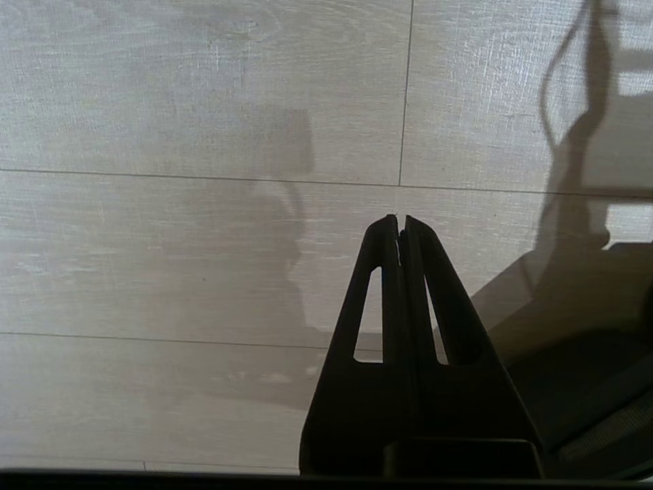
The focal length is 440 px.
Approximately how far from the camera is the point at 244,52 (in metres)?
0.407

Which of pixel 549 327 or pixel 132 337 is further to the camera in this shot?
pixel 132 337

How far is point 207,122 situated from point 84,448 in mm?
480

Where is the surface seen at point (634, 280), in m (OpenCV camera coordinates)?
(0.332, 0.038, 0.450)

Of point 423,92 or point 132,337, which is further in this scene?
point 132,337

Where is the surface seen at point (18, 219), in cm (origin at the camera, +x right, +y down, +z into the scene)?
(-32.6, -2.7, 49.5)

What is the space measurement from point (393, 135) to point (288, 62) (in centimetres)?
11.6

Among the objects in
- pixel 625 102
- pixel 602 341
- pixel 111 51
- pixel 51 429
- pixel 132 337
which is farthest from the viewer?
pixel 51 429

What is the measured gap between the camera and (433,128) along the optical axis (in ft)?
1.358

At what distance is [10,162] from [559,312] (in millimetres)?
599

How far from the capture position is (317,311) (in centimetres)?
50.1

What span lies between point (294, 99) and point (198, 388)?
36.8 centimetres

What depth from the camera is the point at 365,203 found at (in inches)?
17.64

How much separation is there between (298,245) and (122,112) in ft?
0.693

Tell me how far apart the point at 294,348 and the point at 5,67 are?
1.301 feet

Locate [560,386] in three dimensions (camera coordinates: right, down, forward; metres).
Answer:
(0.235, 0.142, 0.424)

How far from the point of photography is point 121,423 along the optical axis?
1.947 ft

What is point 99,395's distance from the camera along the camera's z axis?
1.901 ft

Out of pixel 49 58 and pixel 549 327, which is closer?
pixel 49 58

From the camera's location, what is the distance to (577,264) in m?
0.450

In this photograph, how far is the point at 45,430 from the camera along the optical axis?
611mm

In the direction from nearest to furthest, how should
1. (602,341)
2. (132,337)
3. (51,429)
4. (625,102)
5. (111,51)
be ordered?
(625,102)
(111,51)
(602,341)
(132,337)
(51,429)

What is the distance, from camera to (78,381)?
0.574 meters
